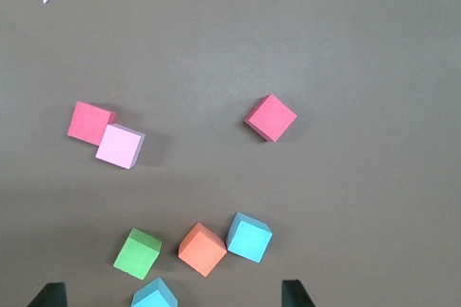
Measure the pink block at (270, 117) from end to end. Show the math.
Real span ~ 6.4 cm
Endpoints: (256, 105), (285, 130)
Span in the image = sqrt((285 - 256)**2 + (130 - 105)**2) = 38 px
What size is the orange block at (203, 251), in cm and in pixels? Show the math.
Real span ~ 6.9 cm
Endpoints: (186, 237), (217, 262)
Span in the image = sqrt((217 - 186)**2 + (262 - 237)**2) = 40 px
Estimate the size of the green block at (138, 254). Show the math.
Real span ~ 7.2 cm
Endpoints: (129, 273), (148, 235)
Span in the image = sqrt((148 - 129)**2 + (273 - 235)**2) = 42 px
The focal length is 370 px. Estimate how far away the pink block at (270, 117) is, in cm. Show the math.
Distance from the camera = focal length * real span / span in the image = 370 * 6.4 / 38 = 62.3 cm
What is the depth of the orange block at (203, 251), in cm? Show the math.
Distance from the camera = focal length * real span / span in the image = 370 * 6.9 / 40 = 63.8 cm
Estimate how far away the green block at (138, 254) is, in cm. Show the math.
Distance from the camera = focal length * real span / span in the image = 370 * 7.2 / 42 = 63.4 cm
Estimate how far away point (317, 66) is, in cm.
66.4
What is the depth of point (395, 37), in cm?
66.1
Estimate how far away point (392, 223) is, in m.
0.694
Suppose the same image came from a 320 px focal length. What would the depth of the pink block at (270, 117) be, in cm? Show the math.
Distance from the camera = focal length * real span / span in the image = 320 * 6.4 / 38 = 53.9 cm
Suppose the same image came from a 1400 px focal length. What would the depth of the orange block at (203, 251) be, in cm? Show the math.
Distance from the camera = focal length * real span / span in the image = 1400 * 6.9 / 40 = 241.5 cm
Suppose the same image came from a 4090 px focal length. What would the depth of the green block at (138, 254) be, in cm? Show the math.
Distance from the camera = focal length * real span / span in the image = 4090 * 7.2 / 42 = 701.1 cm
